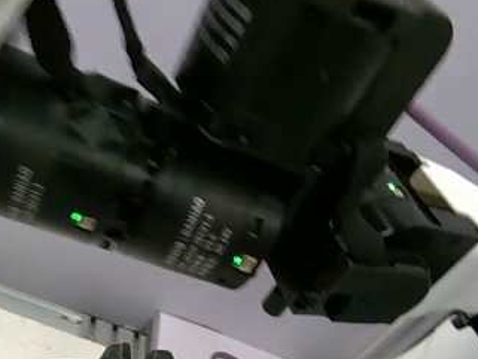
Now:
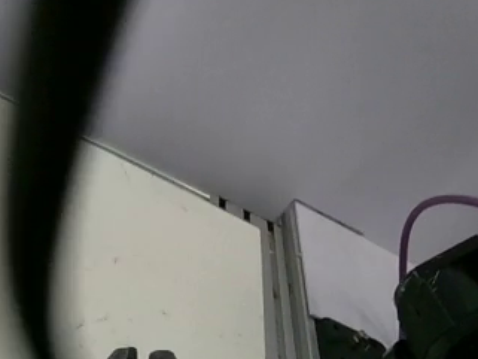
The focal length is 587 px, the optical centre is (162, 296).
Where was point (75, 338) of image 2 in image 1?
out of view
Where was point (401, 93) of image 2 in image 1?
hidden
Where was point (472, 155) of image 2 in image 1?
hidden
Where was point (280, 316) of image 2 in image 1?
out of view
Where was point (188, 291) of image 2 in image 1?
out of view
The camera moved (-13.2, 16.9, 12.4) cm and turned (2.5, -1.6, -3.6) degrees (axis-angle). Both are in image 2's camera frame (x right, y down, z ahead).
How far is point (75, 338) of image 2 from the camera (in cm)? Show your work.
Match in image 1: out of view, so can't triangulate
Estimated depth ≈ 34.6 cm
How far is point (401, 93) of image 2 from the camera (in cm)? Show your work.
Match in image 1: hidden, so can't triangulate
Estimated depth ≈ 55.4 cm
